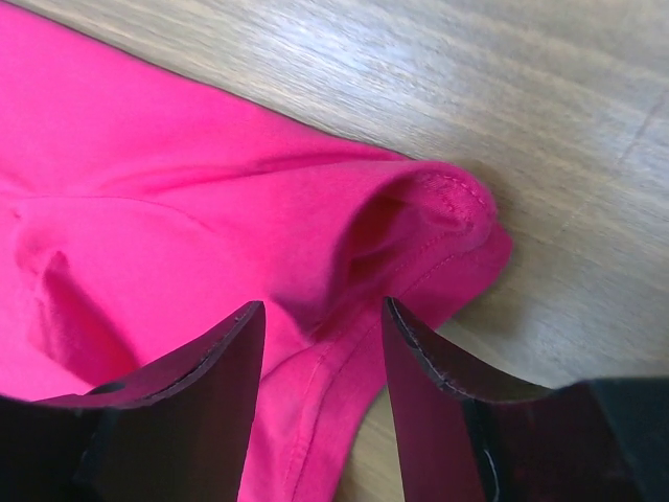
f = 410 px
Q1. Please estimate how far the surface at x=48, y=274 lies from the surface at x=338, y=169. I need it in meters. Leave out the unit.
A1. 0.19

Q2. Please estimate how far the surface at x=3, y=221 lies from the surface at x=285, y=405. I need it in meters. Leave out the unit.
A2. 0.20

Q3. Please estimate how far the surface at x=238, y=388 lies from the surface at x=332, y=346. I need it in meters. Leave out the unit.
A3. 0.08

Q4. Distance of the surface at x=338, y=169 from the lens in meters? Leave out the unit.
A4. 0.15

